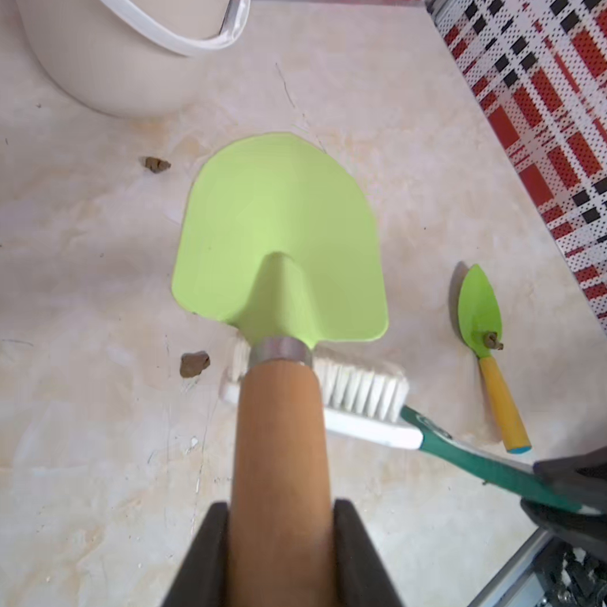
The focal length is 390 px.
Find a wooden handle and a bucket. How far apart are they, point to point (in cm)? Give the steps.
Wooden handle: pixel (281, 576), depth: about 6.9 cm
Bucket: pixel (128, 28), depth: about 28.3 cm
Difference in the image plane: about 25.7 cm
Depth difference = 28.3 - 6.9 = 21.4 cm
Total distance = sqrt(difference in the image plane^2 + depth difference^2) = sqrt(25.7^2 + 21.4^2) = 33.4 cm
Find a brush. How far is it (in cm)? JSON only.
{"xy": [366, 388], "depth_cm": 16.5}
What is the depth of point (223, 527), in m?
0.08
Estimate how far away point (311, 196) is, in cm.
14.7
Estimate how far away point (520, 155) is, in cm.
69.4
